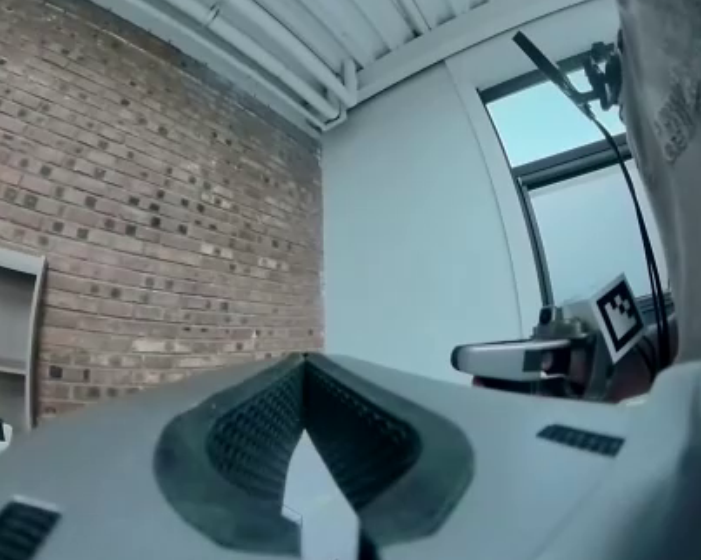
Operator: The point at (491, 148) or the point at (70, 312), which one's closer? Format: JSON
Robot: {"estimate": "point at (70, 312)"}
Operator: What's the range from the camera to the point at (500, 127) in centimeters? Format: JSON
Robot: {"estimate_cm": 147.0}
Operator: Is the point at (428, 333) or the point at (141, 326) the nearer one? Format: JSON
Robot: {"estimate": "point at (141, 326)"}
